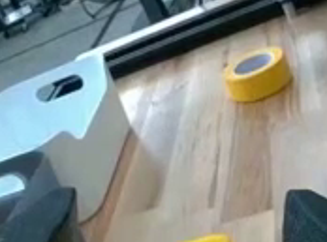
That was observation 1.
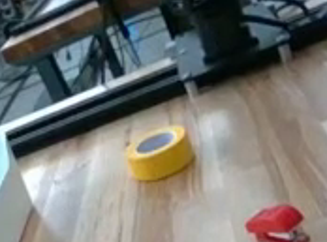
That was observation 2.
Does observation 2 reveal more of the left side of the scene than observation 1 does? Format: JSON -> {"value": "no"}
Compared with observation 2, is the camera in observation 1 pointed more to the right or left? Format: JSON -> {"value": "left"}
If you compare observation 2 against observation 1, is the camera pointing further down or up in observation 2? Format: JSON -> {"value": "up"}
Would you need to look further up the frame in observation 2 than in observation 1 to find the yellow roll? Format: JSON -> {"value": "no"}
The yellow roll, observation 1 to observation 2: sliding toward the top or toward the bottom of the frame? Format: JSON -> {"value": "toward the bottom"}
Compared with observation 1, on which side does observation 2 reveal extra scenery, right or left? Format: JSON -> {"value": "right"}
